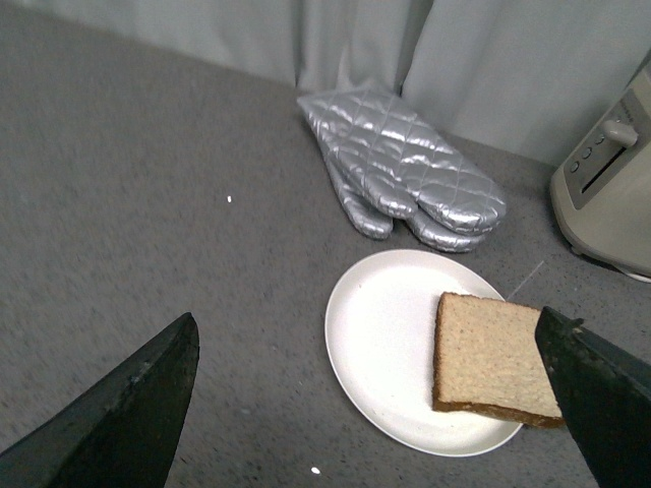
If the gripper moves 9.8 in in the direction it points, is it still short of the toaster, or not?
[A] Yes
[B] No
Answer:
[A] Yes
How big is the sideways gap from the hand to the toaster, and which way?
[A] 11 in right
[B] 11 in left
Answer:
[A] 11 in right
